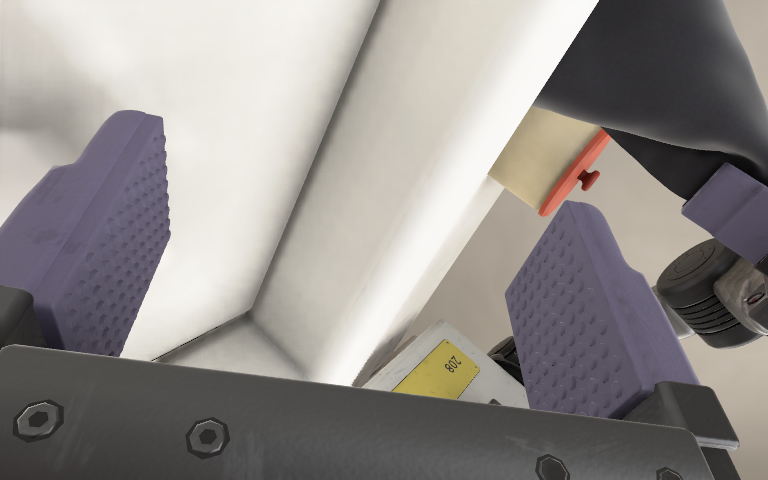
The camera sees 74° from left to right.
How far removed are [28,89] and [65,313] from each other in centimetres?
6.4

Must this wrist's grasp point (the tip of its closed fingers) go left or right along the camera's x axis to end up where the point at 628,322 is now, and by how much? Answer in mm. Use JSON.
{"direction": "right", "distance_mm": 54}

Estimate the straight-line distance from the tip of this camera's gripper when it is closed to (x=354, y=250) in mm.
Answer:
99

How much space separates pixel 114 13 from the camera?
0.117 m

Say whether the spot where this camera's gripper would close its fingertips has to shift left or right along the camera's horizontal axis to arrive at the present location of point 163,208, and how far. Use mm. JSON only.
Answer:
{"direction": "left", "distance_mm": 47}

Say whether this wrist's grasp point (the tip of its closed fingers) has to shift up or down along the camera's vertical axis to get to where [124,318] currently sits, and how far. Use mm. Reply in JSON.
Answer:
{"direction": "down", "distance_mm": 22}

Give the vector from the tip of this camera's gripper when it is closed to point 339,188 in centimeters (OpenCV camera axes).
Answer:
(-1.4, -1.7, 9.3)

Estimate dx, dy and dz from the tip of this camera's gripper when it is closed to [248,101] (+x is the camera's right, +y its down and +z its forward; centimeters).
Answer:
(-3.9, -4.1, 4.0)

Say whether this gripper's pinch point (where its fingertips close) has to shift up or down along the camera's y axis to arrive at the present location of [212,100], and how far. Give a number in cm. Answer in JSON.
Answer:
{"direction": "up", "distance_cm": 3.8}

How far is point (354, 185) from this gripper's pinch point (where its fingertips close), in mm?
90

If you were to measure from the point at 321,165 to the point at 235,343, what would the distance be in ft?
0.354

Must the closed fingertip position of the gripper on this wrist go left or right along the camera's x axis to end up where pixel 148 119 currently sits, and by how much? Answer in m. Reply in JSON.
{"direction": "left", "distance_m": 0.044}

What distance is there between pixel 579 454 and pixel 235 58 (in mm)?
139

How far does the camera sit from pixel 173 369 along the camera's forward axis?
63mm

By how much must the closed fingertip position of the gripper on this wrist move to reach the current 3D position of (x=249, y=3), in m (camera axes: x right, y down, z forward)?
(-0.032, -0.062, 0.014)

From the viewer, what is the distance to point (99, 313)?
9.1 centimetres

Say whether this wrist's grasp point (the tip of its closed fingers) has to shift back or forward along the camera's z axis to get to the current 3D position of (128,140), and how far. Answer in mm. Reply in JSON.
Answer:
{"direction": "back", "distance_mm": 30}

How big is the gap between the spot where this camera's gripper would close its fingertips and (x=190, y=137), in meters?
0.068

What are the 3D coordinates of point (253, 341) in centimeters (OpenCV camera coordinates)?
(-7.0, 5.4, 27.3)

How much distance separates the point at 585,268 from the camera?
11.3 centimetres
